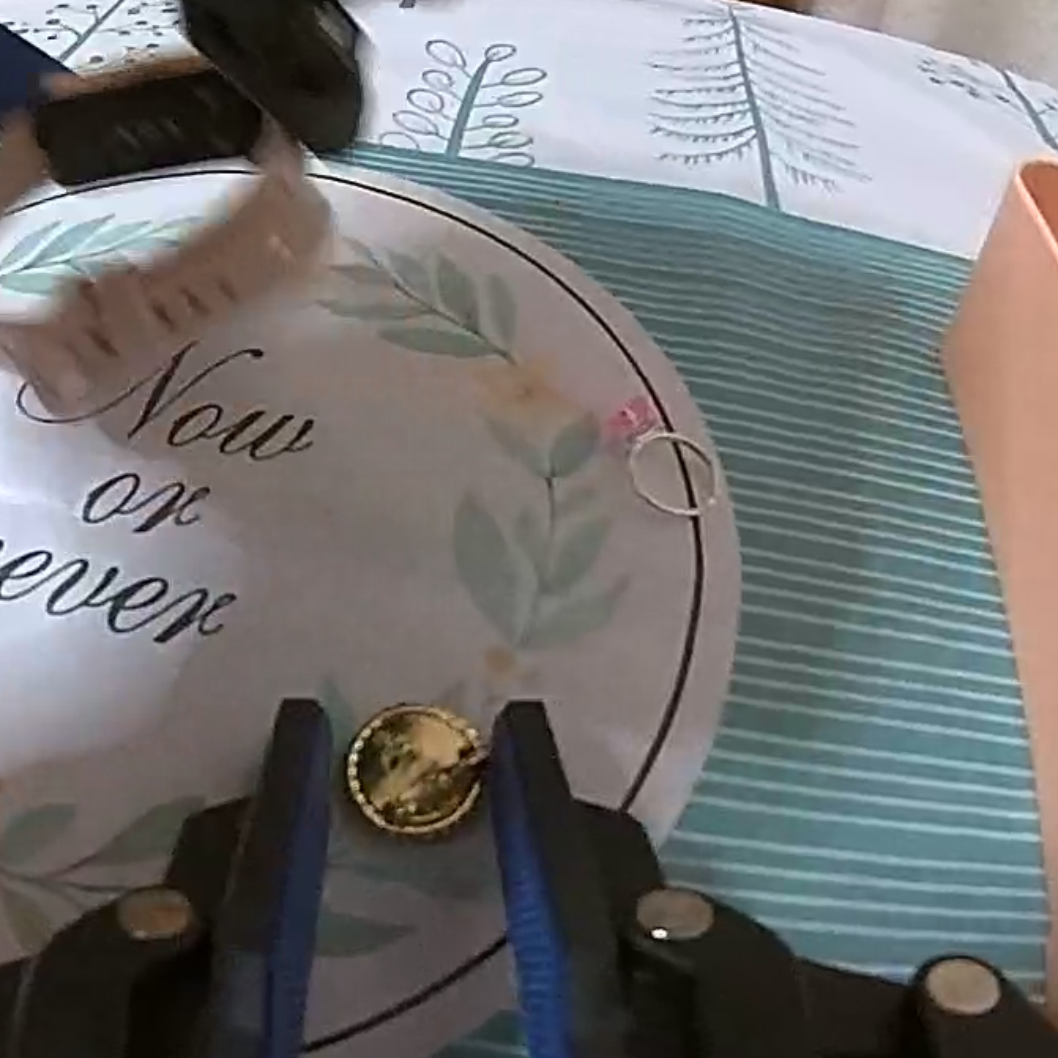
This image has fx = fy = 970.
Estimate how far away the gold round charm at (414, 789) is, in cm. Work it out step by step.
Real size ≈ 1.8 cm
Endpoints: (414, 705), (414, 838)
Size in pixels = 838 - 705 = 133 px
Distance = focal length × real size / size in pixels = 970 × 1.8 / 133 = 13.1 cm
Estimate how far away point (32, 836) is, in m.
0.120
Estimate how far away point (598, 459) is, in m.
0.166
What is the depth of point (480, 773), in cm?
12.5
